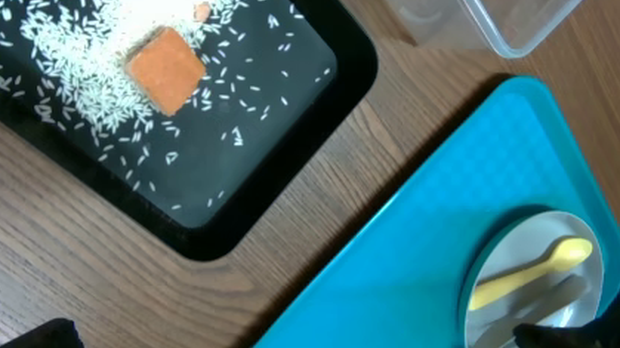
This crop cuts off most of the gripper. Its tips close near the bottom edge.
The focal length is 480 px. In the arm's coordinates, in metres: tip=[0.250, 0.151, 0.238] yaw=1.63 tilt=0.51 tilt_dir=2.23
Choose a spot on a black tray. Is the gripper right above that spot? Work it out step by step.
Black tray: at (201, 231)
Where the gripper would land: (153, 164)
Gap right in the picture ≈ 0.030 m
Gap up in the picture ≈ -0.049 m
Picture right, in the arm's axes = (cos(yaw), sin(yaw)) = (cos(1.63), sin(1.63)) = (-0.059, 0.998)
Picture up, in the arm's axes = (-sin(yaw), cos(yaw)) = (-0.998, -0.059)
Move = gap right * picture right + gap up * picture up = 0.030 * (-0.059, 0.998) + (-0.049) * (-0.998, -0.059) = (0.047, 0.033) m
New position = tip + move = (0.250, 0.151) + (0.047, 0.033) = (0.297, 0.184) m
Distance to move = sqrt(0.047^2 + 0.033^2) = 0.057 m
Lined up (within 0.02 m)? 0.057 >= 0.02, so no
